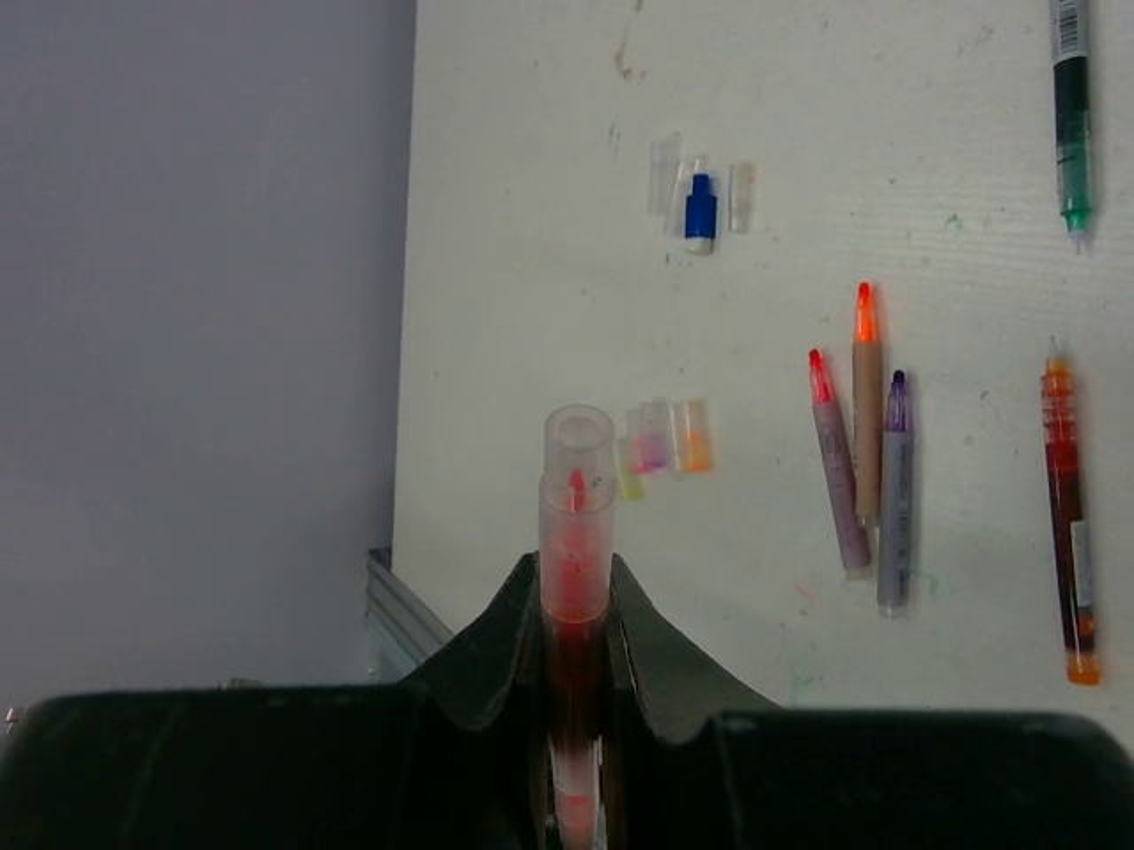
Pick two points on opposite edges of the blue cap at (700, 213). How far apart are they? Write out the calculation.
Actual span: about 3.4 cm
Edge pixels: (700, 174), (700, 238)
Span in pixels = 238 - 174 = 64 px
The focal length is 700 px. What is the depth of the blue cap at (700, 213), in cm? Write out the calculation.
Depth = focal length * actual span / span in pixels = 700 * 3.4 / 64 = 37.2 cm
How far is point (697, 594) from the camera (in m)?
0.393
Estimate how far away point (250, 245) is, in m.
0.612
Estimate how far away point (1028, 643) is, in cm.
26.0
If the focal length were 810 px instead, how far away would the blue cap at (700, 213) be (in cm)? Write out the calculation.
Depth = focal length * actual span / span in pixels = 810 * 3.4 / 64 = 43.0 cm
